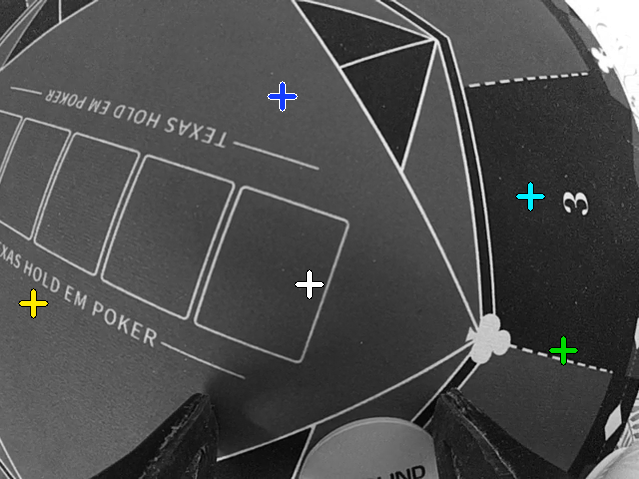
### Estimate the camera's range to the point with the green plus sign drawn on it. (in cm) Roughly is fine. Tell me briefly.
About 10 centimeters from the camera.

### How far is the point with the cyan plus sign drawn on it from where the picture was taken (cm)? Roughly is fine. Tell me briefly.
11 centimeters from the camera.

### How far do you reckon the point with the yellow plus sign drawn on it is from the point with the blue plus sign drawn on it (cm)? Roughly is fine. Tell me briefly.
Approximately 12 centimeters.

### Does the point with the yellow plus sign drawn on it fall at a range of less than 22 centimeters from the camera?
yes

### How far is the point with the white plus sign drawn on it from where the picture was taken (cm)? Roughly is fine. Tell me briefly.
10 centimeters from the camera.

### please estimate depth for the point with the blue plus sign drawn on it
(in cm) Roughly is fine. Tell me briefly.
It's roughly 11 centimeters from the lens.

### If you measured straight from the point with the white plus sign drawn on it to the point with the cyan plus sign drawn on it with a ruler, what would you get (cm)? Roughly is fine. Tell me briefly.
It comes to 8 centimeters.

